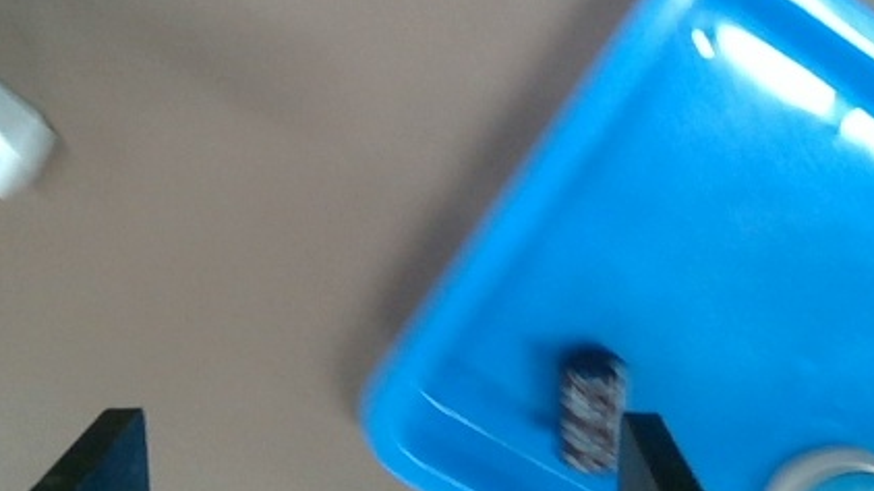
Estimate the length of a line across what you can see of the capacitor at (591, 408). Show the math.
Actual size ≈ 5.3 cm
Edge pixels: (591, 347), (591, 473)
Apparent size = 473 - 347 = 126 px
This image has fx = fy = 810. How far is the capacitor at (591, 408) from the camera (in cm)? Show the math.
Distance = focal length * actual size / apparent size = 810 * 5.3 / 126 = 34.1 cm
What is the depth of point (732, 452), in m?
0.37
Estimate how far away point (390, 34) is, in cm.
32.3
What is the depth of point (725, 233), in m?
0.34
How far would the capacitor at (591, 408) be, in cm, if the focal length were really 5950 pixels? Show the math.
Distance = focal length * actual size / apparent size = 5950 * 5.3 / 126 = 250.3 cm
